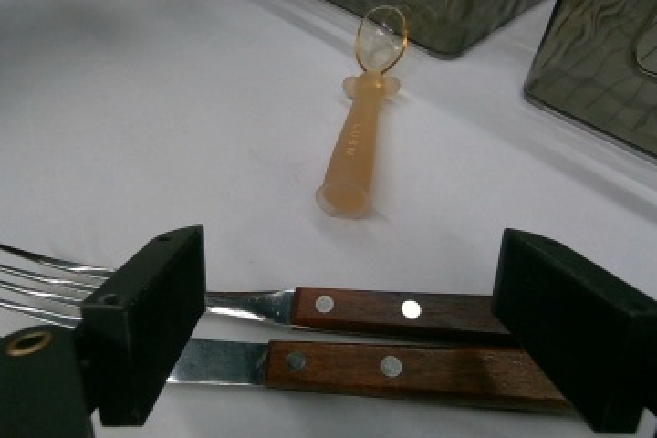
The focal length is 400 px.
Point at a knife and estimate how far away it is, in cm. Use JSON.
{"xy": [469, 376], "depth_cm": 10.8}
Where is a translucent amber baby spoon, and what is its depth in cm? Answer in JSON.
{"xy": [382, 35], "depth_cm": 22.6}
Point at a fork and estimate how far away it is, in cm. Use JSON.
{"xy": [431, 316], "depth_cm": 12.0}
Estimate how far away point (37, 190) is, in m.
0.177
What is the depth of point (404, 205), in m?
0.156
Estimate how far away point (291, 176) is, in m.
0.169
